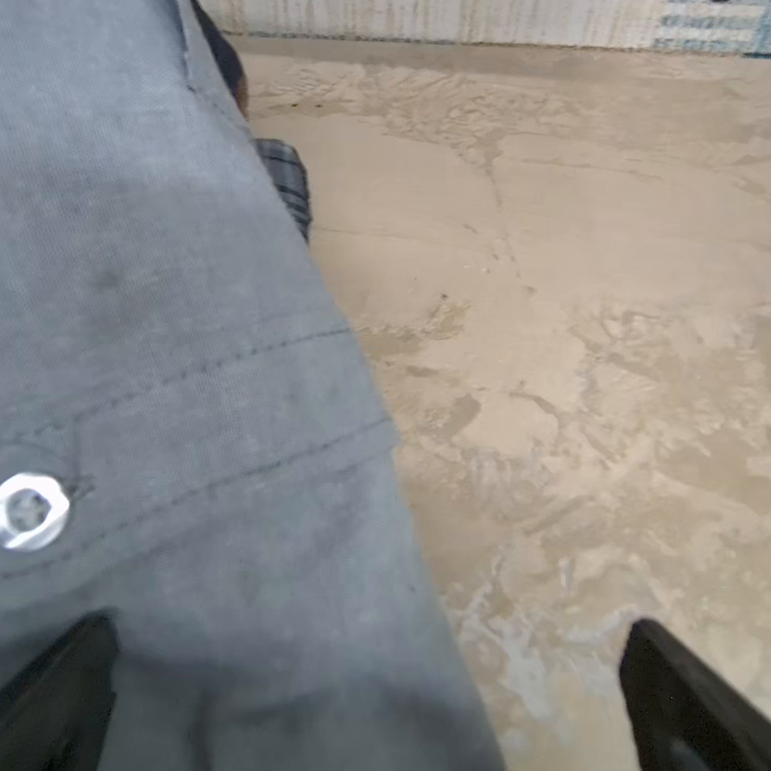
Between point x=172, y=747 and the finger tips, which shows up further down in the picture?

point x=172, y=747

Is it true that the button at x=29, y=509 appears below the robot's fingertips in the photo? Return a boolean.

false

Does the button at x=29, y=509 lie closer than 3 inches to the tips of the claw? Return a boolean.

true

